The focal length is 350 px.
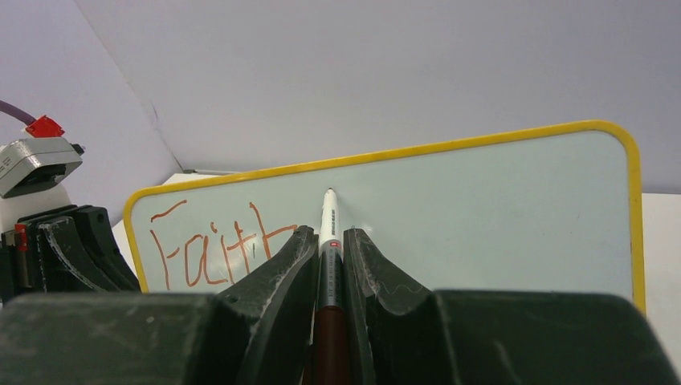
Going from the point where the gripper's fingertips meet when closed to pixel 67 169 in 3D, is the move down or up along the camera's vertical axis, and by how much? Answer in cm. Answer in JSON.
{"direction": "up", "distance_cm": 3.6}

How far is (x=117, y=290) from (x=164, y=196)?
0.303 feet

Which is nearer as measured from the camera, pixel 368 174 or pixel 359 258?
pixel 359 258

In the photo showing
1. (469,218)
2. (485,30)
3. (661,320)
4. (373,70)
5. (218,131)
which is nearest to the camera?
(469,218)

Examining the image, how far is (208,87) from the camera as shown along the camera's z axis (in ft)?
2.314

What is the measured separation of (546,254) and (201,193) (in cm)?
23.3

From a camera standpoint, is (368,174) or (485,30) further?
(485,30)

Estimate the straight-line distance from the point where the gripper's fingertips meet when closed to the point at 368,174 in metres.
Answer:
0.085

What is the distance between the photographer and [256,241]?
25.2 centimetres

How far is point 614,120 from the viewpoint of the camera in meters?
0.443

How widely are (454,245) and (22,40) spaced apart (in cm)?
82.2

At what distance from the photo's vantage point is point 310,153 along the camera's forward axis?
27.85 inches

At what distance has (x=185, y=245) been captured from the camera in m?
0.265

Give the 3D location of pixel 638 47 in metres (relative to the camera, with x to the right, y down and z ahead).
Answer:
(0.339, -0.163, 0.388)

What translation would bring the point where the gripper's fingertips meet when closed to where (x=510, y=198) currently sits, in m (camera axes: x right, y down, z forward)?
(0.107, -0.014, 0.060)

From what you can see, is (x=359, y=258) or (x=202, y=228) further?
(x=202, y=228)

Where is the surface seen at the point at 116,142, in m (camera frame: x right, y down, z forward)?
(-0.504, -0.113, 0.785)

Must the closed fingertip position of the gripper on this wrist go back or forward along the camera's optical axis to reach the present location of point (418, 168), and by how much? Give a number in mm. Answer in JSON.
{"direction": "forward", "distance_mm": 70}

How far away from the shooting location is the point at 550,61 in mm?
431

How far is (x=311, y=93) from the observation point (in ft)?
2.002

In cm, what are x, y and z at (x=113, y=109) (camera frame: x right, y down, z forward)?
(-50.3, -18.6, 77.5)

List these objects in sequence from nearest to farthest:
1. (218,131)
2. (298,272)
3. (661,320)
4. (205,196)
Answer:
(298,272)
(205,196)
(661,320)
(218,131)

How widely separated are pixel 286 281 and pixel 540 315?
0.061 m

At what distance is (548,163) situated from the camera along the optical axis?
0.203m

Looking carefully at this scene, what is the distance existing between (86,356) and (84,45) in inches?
35.74

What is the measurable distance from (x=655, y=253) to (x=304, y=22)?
0.553m

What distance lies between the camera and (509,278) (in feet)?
0.707
